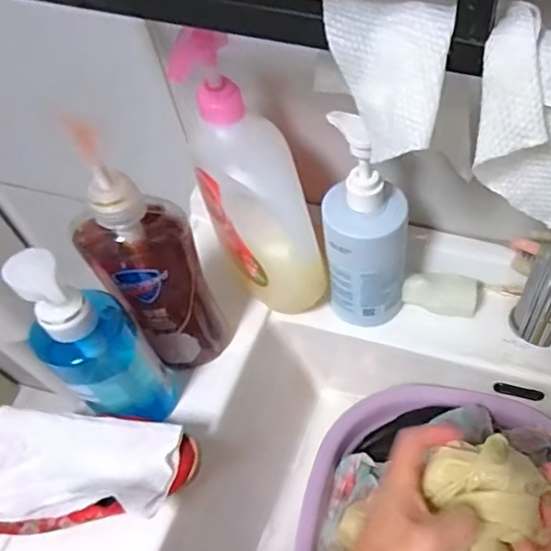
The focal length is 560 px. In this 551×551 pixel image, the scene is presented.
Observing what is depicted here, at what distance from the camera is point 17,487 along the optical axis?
47.0cm

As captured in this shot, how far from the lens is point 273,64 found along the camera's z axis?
52.6 cm

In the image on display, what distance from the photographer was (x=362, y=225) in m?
0.479

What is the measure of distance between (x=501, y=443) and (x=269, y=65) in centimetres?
37.1

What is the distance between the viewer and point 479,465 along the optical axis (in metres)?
0.345

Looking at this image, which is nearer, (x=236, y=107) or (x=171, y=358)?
(x=236, y=107)

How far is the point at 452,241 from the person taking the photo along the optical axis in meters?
0.572

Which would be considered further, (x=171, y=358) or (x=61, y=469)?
(x=171, y=358)

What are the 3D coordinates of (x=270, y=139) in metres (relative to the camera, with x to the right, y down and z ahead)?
(0.002, -0.108, 0.500)

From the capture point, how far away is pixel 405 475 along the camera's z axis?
13.62 inches

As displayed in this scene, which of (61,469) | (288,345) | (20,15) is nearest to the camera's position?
(61,469)

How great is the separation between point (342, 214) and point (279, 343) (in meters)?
0.169

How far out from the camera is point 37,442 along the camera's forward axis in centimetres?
47.9

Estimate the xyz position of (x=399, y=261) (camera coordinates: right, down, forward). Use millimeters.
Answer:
(116, -12, 511)

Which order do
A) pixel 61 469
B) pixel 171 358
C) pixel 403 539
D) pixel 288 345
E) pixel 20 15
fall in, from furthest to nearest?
pixel 20 15 → pixel 288 345 → pixel 171 358 → pixel 61 469 → pixel 403 539

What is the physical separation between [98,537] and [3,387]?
3.614 feet

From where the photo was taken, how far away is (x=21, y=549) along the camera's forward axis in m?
0.483

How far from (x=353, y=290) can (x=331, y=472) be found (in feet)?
0.587

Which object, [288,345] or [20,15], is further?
[20,15]

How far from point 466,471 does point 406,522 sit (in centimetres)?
6.1

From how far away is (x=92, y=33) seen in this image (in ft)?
2.933

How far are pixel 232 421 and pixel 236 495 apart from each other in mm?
71

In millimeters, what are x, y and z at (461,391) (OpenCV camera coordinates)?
(193, 119, 544)
